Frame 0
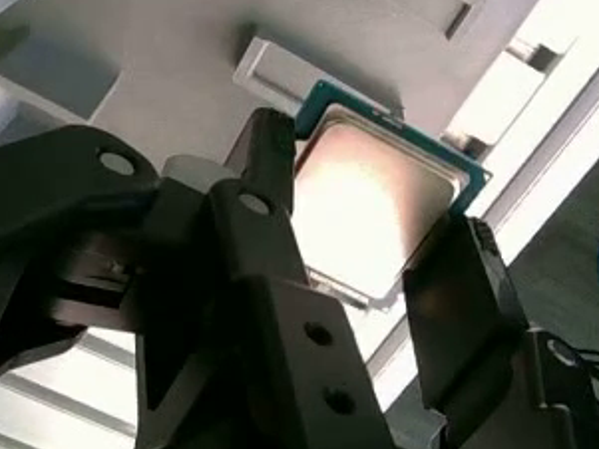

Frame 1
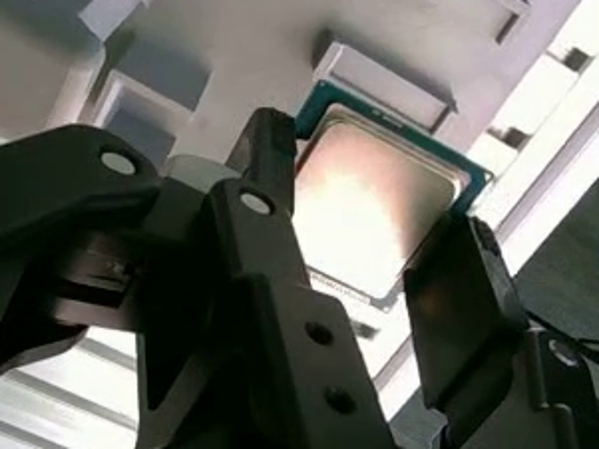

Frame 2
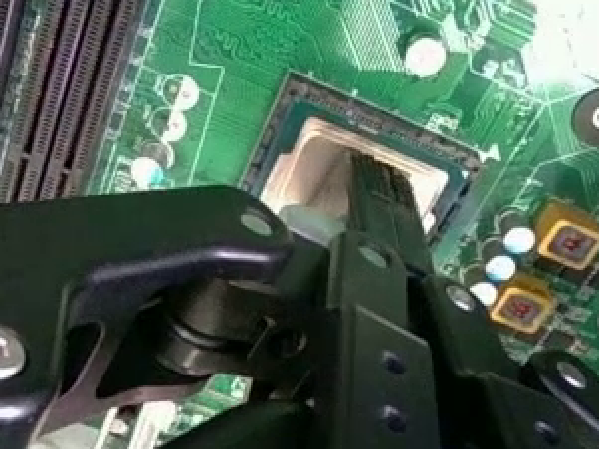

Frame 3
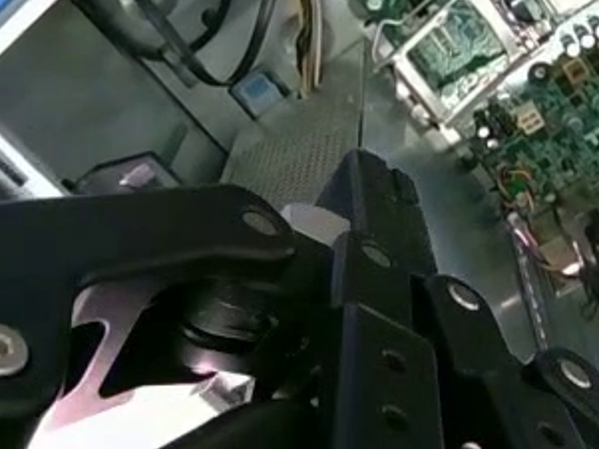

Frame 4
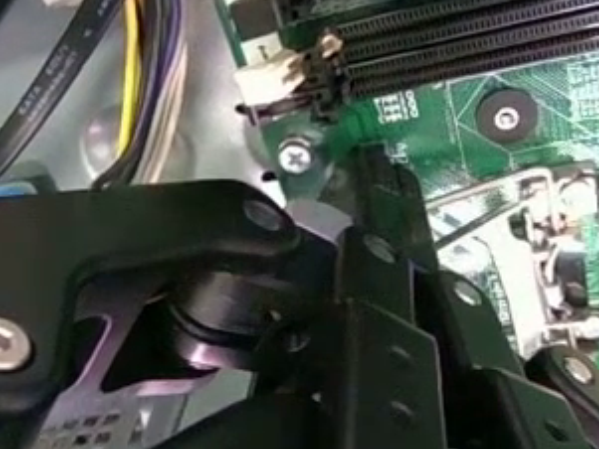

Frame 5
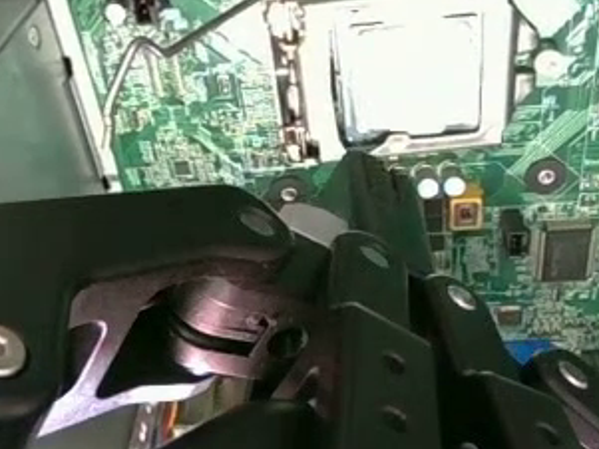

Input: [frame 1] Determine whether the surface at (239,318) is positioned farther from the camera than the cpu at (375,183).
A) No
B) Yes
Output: A
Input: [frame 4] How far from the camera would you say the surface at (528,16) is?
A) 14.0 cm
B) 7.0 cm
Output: A
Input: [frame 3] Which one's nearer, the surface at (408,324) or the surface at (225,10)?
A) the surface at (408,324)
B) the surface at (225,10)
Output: A
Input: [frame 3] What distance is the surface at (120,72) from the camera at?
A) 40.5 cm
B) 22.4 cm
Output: A
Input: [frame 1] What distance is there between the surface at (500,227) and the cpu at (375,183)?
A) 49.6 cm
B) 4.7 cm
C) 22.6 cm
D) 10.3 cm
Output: C
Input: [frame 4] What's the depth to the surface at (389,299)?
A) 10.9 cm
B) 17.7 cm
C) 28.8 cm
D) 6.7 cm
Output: A
